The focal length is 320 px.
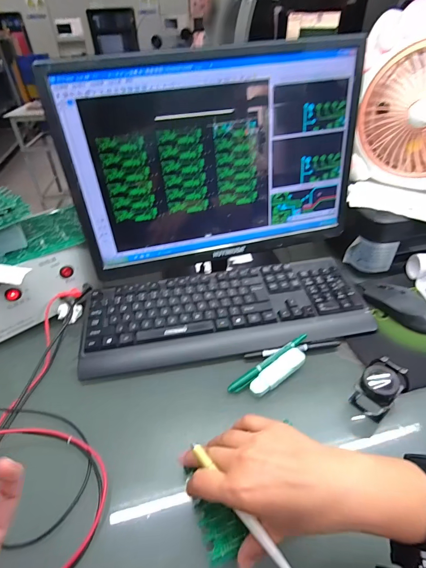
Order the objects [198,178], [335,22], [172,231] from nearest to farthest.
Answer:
[198,178], [172,231], [335,22]

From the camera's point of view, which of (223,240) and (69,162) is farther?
(223,240)

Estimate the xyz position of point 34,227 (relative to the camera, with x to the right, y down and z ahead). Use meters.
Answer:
(-0.308, -0.097, 0.543)

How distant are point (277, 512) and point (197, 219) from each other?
27.29 inches

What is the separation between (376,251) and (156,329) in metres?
0.412

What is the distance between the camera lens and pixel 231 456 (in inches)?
11.06

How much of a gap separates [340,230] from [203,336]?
1.066 feet

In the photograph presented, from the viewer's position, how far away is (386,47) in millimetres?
498

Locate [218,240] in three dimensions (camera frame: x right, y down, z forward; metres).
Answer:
(0.009, -0.075, 0.545)

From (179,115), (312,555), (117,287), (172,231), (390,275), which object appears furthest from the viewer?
(179,115)

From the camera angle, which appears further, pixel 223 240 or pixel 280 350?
pixel 223 240

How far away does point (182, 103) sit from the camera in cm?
99.1

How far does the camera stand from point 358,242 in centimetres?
56.5

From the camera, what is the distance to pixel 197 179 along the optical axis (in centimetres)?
47.7

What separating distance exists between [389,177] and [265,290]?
32.4 cm

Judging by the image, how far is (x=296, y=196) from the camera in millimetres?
529

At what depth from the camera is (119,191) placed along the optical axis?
0.459m

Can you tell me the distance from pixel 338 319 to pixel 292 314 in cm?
7.1

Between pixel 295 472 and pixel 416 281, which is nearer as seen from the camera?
pixel 295 472

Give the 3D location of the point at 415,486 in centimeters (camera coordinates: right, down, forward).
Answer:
(14.6, 14.5, 22.6)

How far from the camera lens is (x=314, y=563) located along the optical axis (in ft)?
0.963

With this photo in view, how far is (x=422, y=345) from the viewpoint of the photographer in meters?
0.465

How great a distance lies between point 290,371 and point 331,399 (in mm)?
61
